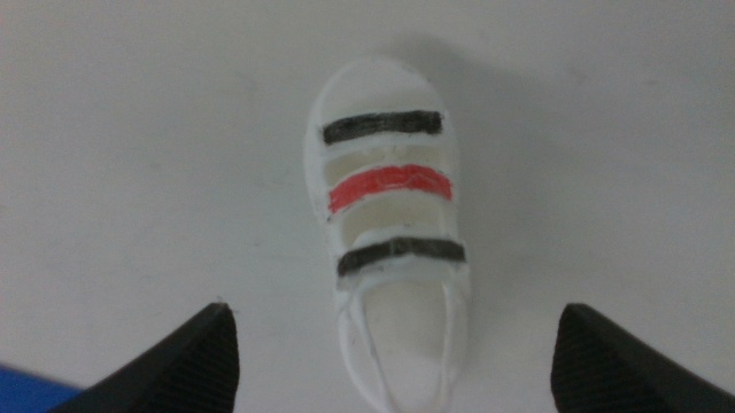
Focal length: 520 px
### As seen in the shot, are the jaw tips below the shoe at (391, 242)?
Yes.

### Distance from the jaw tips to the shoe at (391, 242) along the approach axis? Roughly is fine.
In the pointing direction, the distance still to close between the jaws and the shoe at (391, 242) is 0.06 meters.

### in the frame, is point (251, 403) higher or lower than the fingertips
Point (251, 403) is lower in the frame.

